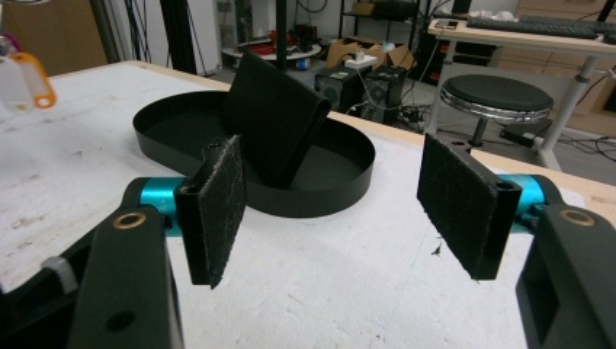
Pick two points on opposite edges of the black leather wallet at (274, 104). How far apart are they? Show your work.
Actual size ~ 9.9 cm
Endpoints: (247, 157), (290, 76)
Apparent size = sqrt((290 - 247)**2 + (157 - 76)**2) = 92 px
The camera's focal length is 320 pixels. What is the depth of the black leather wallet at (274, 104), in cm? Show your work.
Distance = focal length * actual size / apparent size = 320 * 9.9 / 92 = 34.4 cm
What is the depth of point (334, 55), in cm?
249.7
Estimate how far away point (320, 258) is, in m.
0.238
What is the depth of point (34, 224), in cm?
25.7
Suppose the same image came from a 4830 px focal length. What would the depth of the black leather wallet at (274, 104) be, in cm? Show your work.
Distance = focal length * actual size / apparent size = 4830 * 9.9 / 92 = 519.8 cm
